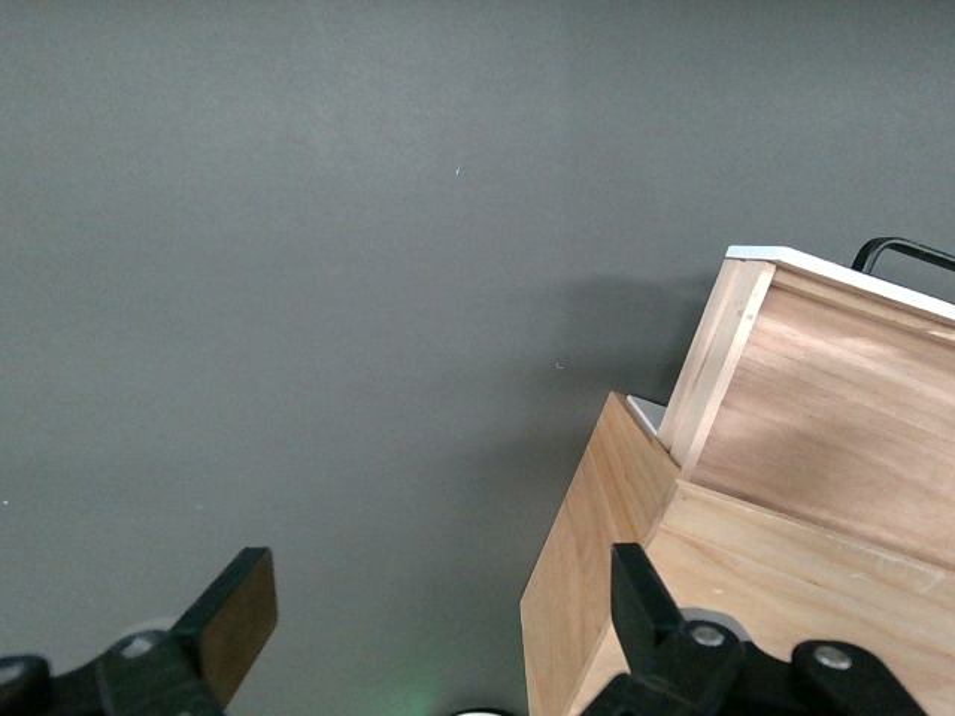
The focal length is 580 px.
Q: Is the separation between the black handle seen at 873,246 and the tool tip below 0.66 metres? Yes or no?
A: Yes.
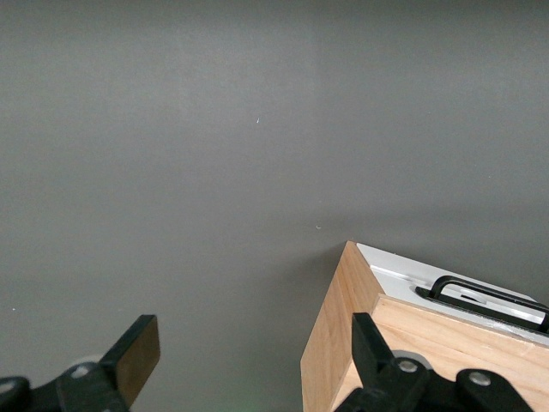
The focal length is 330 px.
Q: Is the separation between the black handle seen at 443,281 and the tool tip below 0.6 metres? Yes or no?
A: Yes.
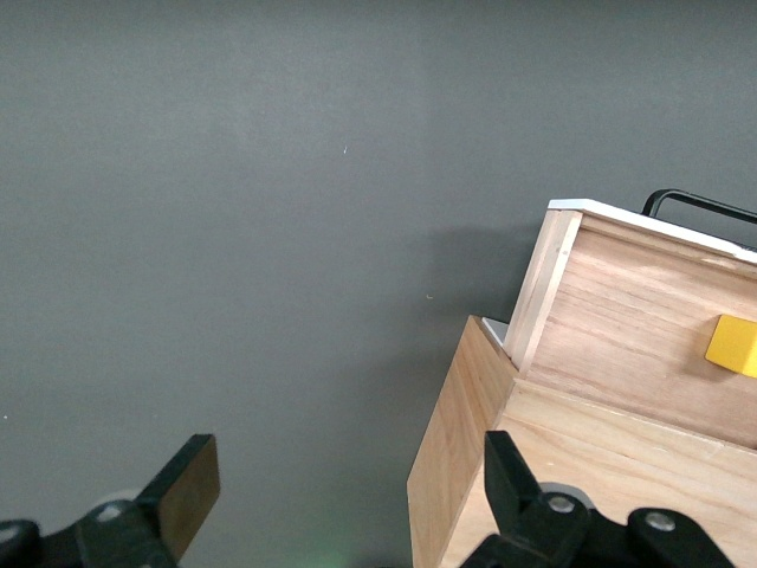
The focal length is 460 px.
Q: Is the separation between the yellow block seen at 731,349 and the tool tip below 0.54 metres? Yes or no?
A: Yes.
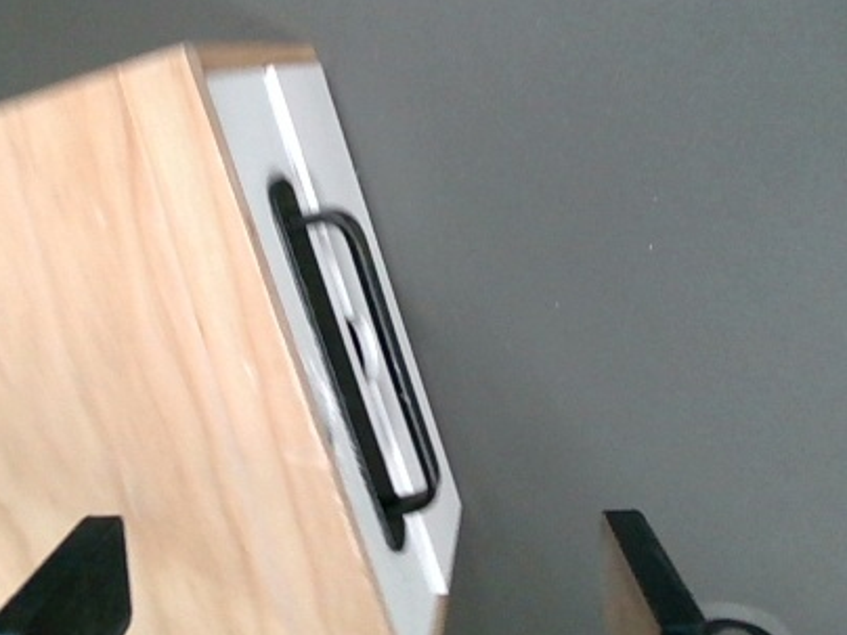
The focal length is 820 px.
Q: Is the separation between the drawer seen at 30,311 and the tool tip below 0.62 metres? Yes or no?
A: Yes.
